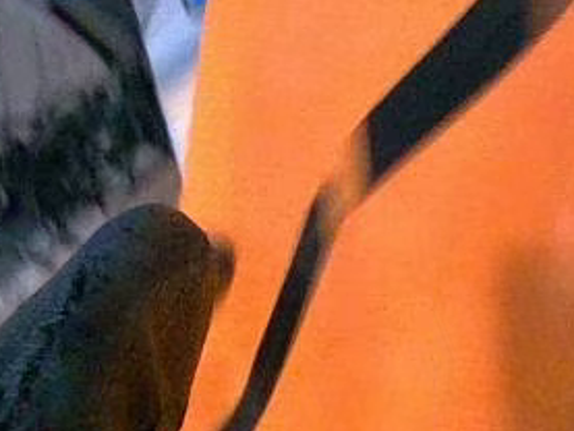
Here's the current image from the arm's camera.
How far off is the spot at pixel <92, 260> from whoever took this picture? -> Roughly 0.085 metres from the viewpoint.
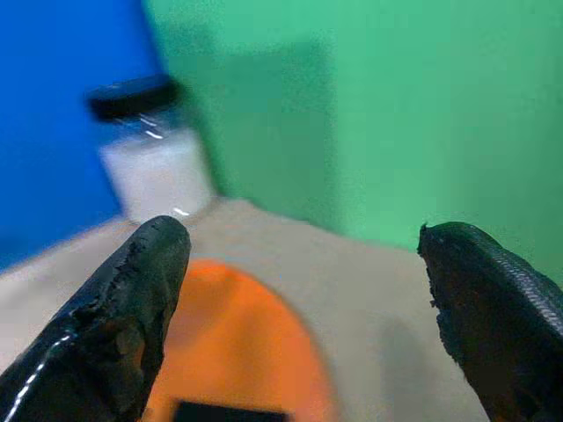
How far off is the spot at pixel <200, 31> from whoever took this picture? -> Roughly 0.339 metres from the viewpoint.
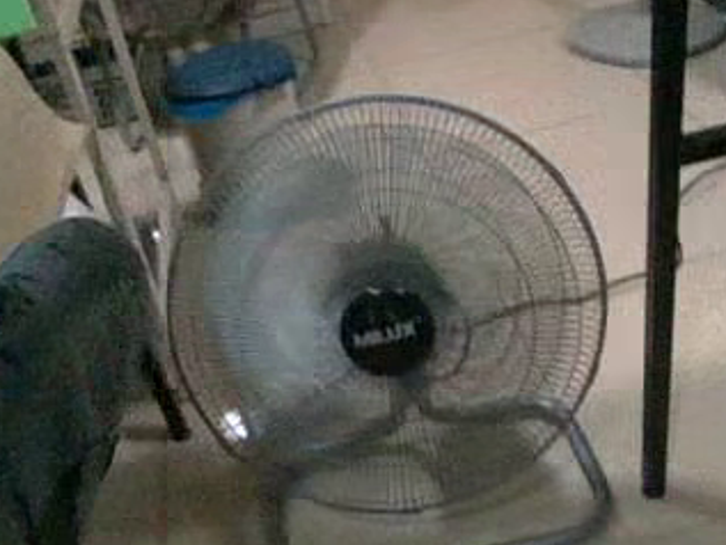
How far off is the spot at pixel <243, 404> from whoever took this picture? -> Roughly 0.968 metres from the viewpoint.
